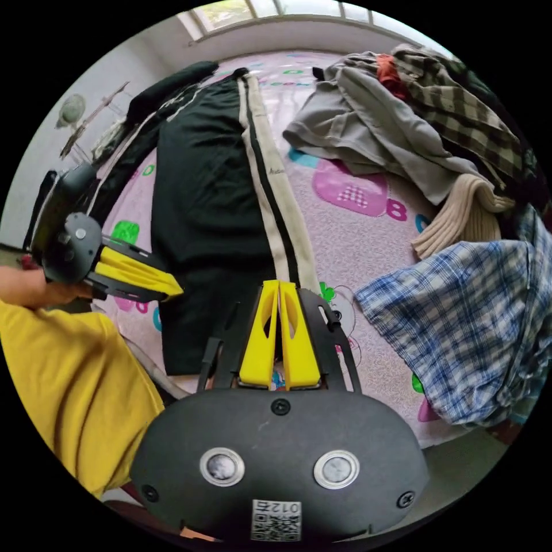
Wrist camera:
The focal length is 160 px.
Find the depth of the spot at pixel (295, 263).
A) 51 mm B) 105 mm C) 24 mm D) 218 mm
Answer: D
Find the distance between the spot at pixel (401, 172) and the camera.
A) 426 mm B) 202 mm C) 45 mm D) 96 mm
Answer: B
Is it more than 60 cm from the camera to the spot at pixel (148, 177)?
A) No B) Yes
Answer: A
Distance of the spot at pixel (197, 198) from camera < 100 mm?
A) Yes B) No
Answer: B
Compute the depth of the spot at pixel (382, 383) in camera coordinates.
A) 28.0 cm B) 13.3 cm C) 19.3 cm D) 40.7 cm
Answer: C
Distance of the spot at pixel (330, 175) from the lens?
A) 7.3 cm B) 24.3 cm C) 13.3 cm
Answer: B
